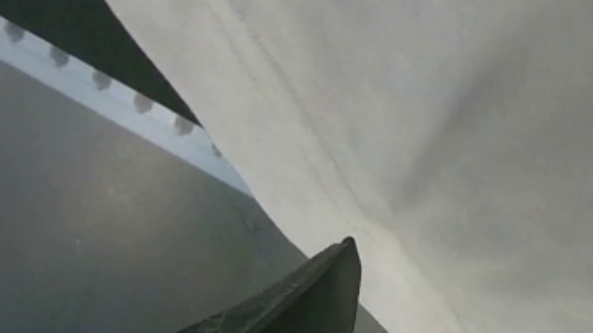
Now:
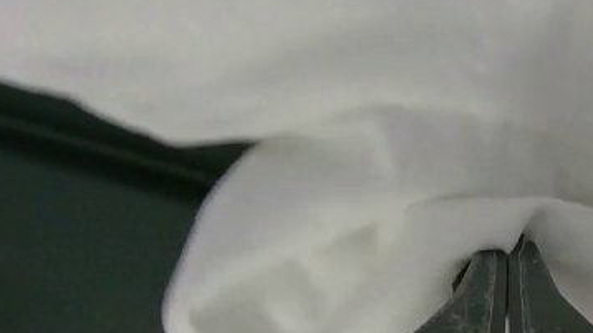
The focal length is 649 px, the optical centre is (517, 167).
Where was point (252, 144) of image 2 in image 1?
out of view
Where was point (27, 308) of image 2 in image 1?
out of view
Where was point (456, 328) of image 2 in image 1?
on the gripper
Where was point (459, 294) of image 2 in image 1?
on the gripper
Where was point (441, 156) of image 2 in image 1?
out of view
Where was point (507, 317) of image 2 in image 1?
on the gripper
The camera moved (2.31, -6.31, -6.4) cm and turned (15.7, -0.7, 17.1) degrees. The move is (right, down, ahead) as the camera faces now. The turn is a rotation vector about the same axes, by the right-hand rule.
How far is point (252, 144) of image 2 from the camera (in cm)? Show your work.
In image 1: out of view, so can't triangulate
Estimated depth ~ 18.7 cm
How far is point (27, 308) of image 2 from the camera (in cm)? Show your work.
In image 1: out of view, so can't triangulate
Estimated depth ~ 19.5 cm
